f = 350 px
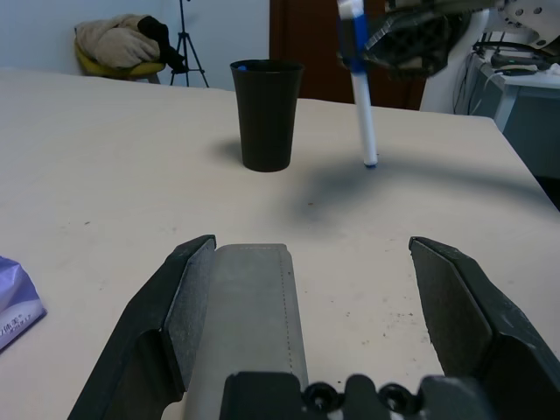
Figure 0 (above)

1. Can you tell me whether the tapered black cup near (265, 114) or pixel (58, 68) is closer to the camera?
tapered black cup near (265, 114)
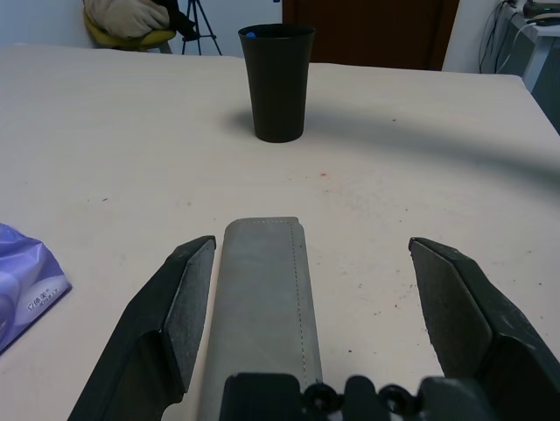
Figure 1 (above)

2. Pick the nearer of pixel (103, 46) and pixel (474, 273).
pixel (474, 273)
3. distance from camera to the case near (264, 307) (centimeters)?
19.0
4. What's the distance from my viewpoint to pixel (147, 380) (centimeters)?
7.4
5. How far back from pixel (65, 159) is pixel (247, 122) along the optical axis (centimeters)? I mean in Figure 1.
6.8
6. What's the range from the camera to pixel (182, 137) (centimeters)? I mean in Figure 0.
50.1
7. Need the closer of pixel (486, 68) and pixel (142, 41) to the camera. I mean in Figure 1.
pixel (142, 41)
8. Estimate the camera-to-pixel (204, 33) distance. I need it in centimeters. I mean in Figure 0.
212.2
